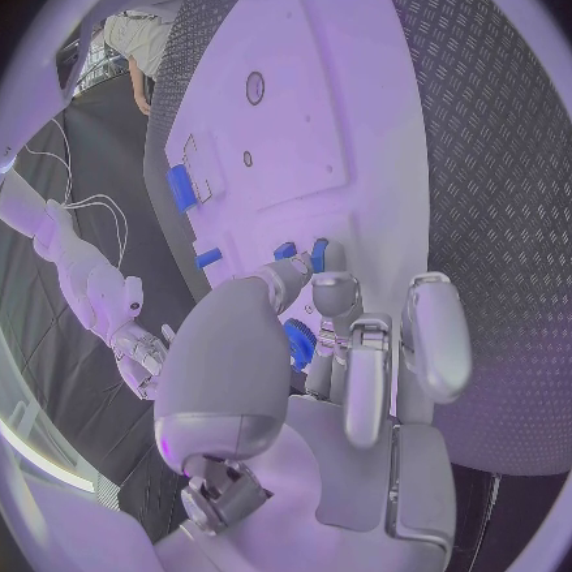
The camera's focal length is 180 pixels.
Input: So how far away from us is the spot at (317,147) in this picture, in centimetres?
Output: 10.4
Input: camera to the spot at (369,166) distance pls
Use centimetres.
Output: 9.3
Input: Quick one: depth of the spot at (351,261), in centimetres?
Output: 12.9
Input: Where along the depth axis is the spot at (327,151), counting from the camera, in centimetres?
Output: 10.1
Input: Give an estimate of the distance between the spot at (226,157) and the spot at (210,154). Use centimetres.
Output: 2.5
Input: How far is the spot at (327,151) from the spot at (317,147), in centimetres?
Output: 0.8
